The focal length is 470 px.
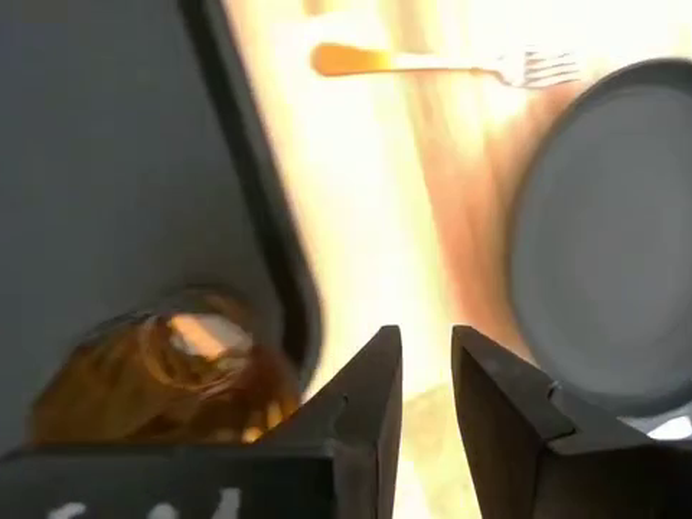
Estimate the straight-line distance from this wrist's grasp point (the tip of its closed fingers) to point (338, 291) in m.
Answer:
0.177

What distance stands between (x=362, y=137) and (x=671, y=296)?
0.276 metres

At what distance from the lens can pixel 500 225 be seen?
0.997 feet

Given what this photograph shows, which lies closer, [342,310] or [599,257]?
[342,310]

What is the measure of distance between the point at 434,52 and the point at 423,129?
47 millimetres

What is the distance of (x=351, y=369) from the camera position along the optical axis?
0.266 ft

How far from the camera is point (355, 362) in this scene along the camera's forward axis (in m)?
0.084

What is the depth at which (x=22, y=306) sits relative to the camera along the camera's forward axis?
0.249m

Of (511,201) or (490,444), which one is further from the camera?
(511,201)

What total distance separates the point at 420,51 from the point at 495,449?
25.8cm

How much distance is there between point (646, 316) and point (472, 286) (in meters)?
0.158

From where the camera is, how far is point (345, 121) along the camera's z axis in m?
0.274

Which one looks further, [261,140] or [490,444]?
[261,140]

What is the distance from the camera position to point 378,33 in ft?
0.896

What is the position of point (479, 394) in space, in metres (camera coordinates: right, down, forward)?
(0.025, 0.025, 0.085)

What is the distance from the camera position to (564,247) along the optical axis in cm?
31.6

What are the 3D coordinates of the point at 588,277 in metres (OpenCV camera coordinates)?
(0.177, 0.013, 0.324)

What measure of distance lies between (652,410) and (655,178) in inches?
6.70

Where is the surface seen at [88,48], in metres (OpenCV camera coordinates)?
(-0.128, -0.106, 0.245)

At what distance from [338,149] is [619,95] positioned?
0.630ft

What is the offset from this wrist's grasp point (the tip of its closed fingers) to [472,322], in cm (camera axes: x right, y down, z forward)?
(6.5, 2.3, 19.9)

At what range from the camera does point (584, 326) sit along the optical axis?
0.329 meters

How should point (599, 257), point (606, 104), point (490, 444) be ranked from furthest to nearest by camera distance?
point (599, 257)
point (606, 104)
point (490, 444)

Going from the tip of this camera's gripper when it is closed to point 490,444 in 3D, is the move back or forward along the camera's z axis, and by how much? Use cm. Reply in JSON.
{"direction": "back", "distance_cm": 2.8}

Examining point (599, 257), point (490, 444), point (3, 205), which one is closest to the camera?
point (490, 444)

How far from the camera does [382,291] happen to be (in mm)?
289

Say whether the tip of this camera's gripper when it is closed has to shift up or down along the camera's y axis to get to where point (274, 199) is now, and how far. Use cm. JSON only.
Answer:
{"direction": "up", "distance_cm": 5.3}
